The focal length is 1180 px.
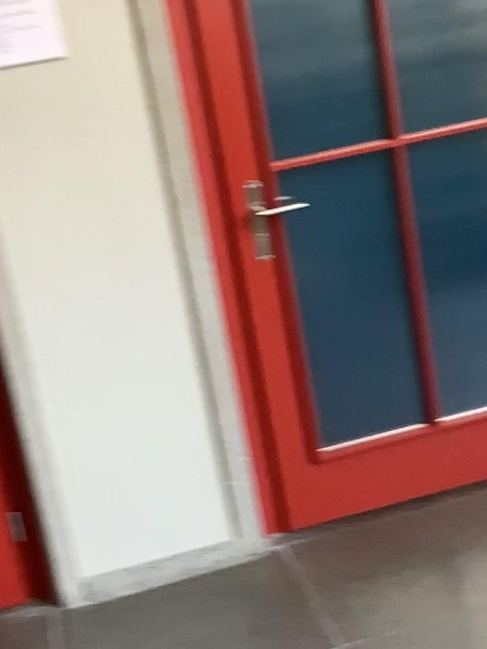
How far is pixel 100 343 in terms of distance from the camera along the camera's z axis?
10.7 feet

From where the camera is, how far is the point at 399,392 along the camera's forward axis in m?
3.59

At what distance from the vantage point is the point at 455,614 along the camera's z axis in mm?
2959

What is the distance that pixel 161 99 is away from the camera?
3.17m

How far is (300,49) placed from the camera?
3.32 m

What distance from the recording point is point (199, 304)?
331cm

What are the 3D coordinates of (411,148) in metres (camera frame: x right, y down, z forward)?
(0.49, -0.51, 3.45)

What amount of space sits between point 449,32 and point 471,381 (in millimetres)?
1056

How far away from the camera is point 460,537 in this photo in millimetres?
3370

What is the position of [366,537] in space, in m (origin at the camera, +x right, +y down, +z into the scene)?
(0.37, 0.63, 3.48)

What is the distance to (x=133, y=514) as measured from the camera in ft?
11.2

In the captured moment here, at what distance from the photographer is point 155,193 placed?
126 inches

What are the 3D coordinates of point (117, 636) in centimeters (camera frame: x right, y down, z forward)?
(-34, 84, 316)
